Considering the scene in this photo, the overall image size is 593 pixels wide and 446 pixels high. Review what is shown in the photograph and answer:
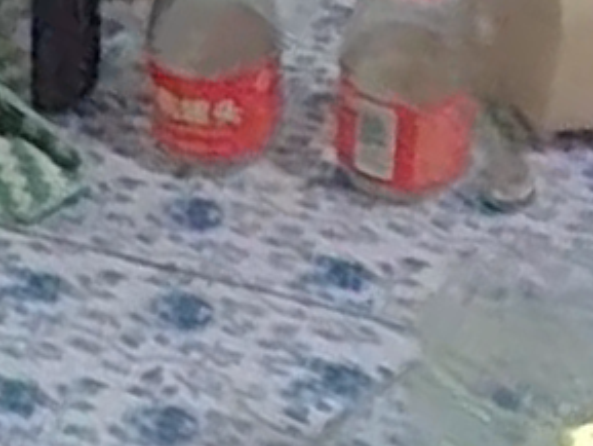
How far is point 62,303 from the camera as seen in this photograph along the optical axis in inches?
24.22

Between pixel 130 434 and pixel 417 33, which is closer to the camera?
pixel 130 434

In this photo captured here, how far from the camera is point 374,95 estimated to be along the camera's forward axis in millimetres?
635

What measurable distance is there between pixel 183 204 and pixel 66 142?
6.2 cm

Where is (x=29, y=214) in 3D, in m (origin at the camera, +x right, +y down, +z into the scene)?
(-0.116, -0.004, 0.637)

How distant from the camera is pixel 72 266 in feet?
2.07

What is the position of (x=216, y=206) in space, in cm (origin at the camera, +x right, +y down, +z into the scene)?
(-3.6, -0.7, 65.9)

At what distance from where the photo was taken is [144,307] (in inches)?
24.26

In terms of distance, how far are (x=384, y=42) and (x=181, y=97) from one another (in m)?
0.09

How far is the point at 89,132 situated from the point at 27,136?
0.03m

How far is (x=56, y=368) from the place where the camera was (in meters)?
0.59

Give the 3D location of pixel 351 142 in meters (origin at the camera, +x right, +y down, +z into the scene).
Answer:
(0.024, -0.035, 0.648)

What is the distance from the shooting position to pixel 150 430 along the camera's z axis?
0.56 metres

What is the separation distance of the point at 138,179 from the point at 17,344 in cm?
10.8

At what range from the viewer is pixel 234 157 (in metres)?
0.68

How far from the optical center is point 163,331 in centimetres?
60.6

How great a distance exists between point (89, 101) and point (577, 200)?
22.9 cm

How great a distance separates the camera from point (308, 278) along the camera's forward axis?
63.0 cm

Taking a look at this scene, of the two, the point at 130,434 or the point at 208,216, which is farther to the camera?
the point at 208,216

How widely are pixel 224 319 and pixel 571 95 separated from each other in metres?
0.18
